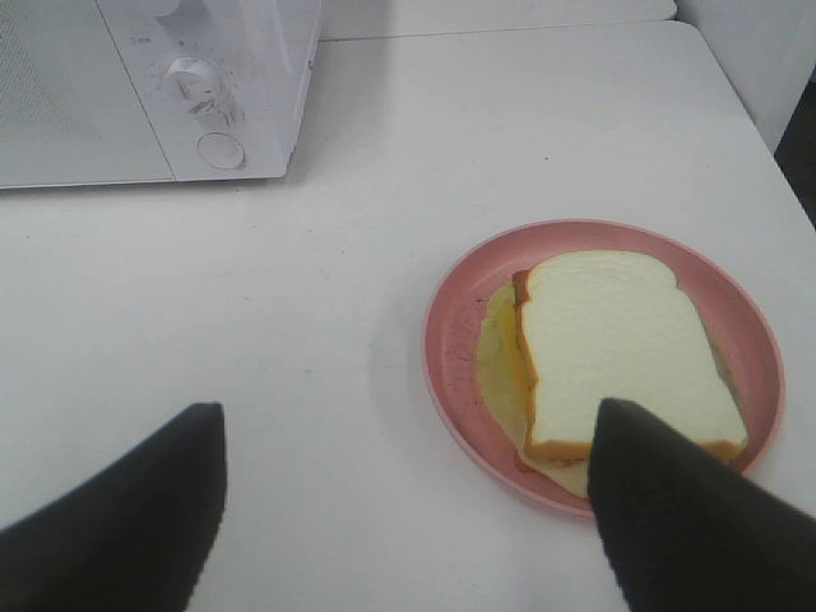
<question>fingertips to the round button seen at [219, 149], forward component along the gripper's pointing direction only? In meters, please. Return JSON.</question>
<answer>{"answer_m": 0.408}</answer>
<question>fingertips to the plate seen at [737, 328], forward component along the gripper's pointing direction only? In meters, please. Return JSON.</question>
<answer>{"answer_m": 0.254}</answer>
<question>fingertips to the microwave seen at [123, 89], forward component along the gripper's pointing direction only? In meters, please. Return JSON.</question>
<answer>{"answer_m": 0.388}</answer>
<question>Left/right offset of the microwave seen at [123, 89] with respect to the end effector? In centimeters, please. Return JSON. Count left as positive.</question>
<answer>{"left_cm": 19.9}</answer>
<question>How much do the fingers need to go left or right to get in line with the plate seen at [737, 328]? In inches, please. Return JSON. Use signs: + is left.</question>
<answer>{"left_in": -8.2}</answer>
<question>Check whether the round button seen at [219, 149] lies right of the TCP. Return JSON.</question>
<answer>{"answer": false}</answer>
